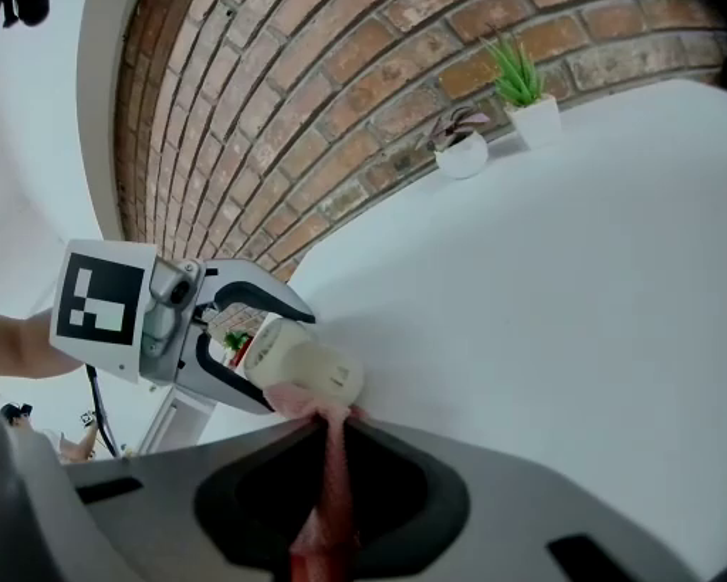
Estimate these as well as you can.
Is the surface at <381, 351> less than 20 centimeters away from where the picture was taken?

yes

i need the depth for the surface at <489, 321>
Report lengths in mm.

It's about 107 millimeters away.

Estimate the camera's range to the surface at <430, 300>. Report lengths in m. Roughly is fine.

It's roughly 0.15 meters from the lens.

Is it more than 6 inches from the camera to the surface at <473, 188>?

yes

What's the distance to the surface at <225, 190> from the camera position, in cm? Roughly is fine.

The surface at <225, 190> sits about 44 centimeters away.

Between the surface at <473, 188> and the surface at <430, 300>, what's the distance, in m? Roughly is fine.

~0.15 meters

